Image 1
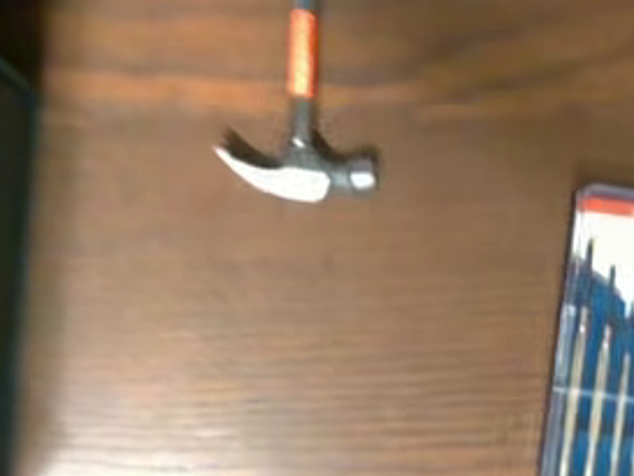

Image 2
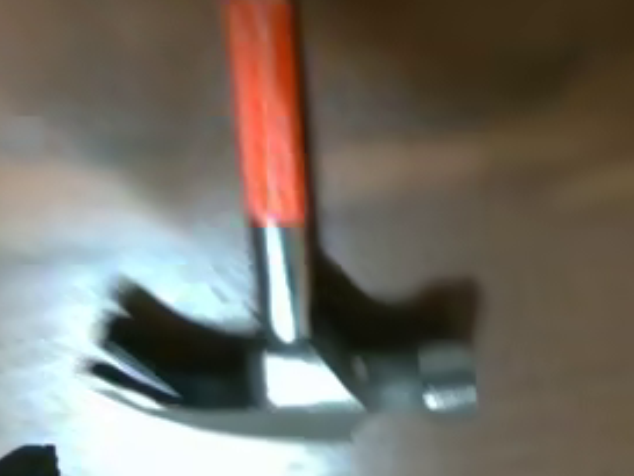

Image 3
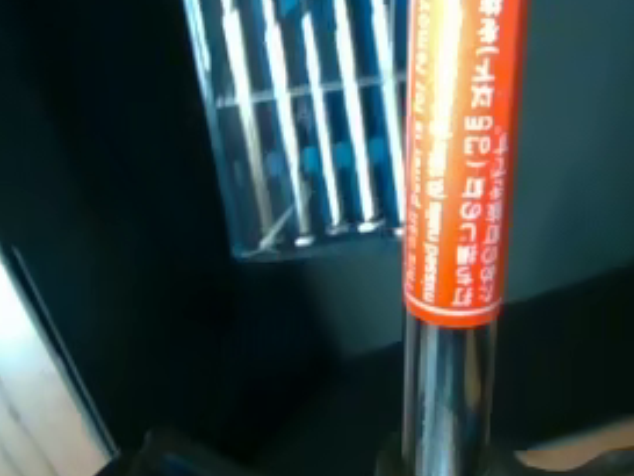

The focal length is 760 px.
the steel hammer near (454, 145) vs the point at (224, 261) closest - the steel hammer near (454, 145)
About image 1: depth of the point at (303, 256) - 321 millimeters
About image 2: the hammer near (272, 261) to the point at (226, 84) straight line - 31 millimeters
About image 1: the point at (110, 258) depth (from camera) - 321 millimeters
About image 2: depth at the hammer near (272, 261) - 126 millimeters
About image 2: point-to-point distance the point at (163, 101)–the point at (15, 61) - 25 millimeters
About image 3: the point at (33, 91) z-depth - 189 millimeters
